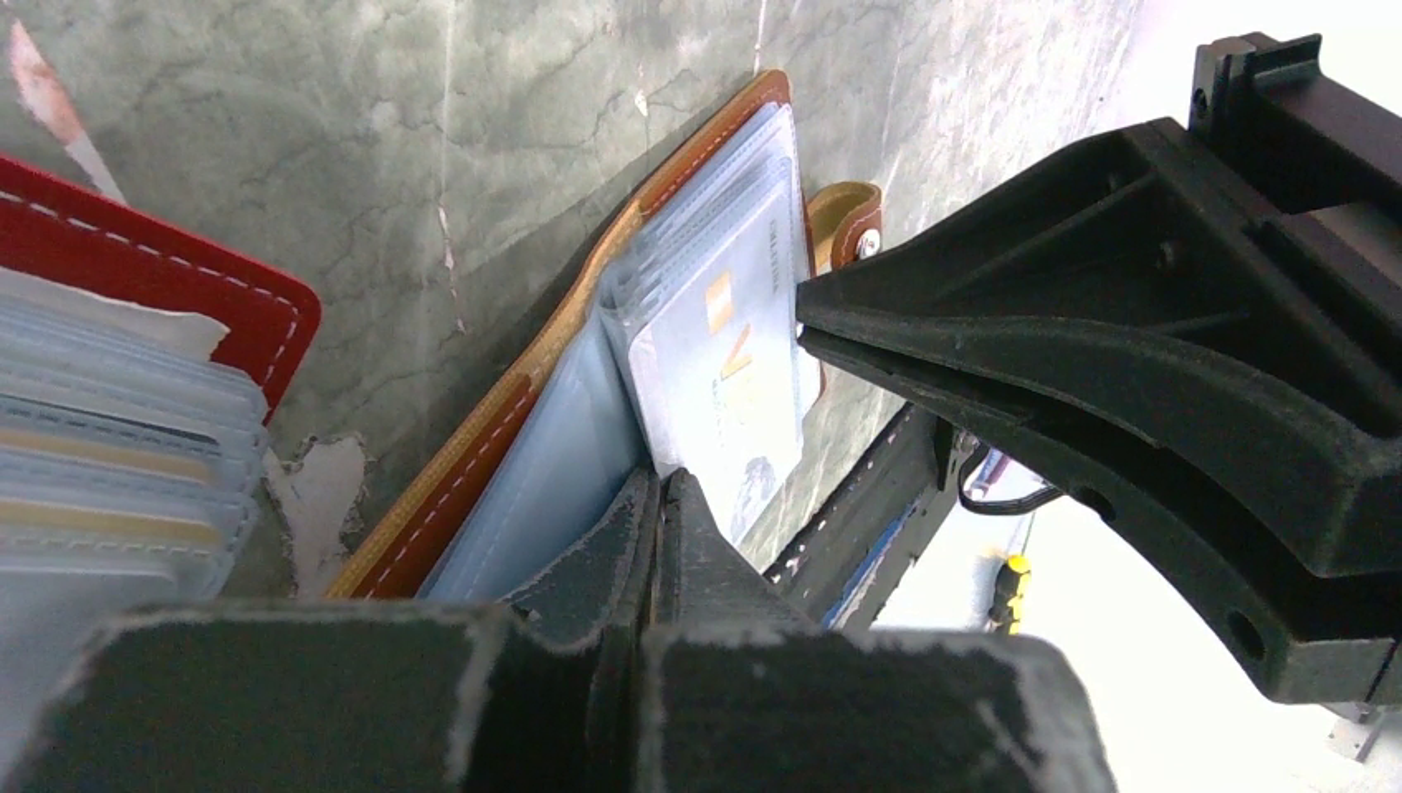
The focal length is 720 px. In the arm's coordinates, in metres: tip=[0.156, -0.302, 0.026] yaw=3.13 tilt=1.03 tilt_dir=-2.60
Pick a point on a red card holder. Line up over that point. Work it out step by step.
Red card holder: pixel (80, 240)
Going straight down, the gripper lands at: (611, 461)
Error right in the image ≈ -0.081 m
Error up in the image ≈ 0.063 m
Image right, in the arm's axes = (cos(yaw), sin(yaw)) = (cos(3.13), sin(3.13)) = (-1.000, 0.012)
Image up, in the arm's axes = (-sin(yaw), cos(yaw)) = (-0.012, -1.000)
Move = error right × image right + error up × image up = -0.081 × (-1.000, 0.012) + 0.063 × (-0.012, -1.000) = (0.080, -0.064) m
Target = tip + move = (0.156, -0.302) + (0.080, -0.064) = (0.236, -0.366) m
Distance to move = √(0.080² + (-0.064)²) = 0.102 m
Lined up to begin with (within 0.02 m)? 0.102 ≥ 0.02, so no
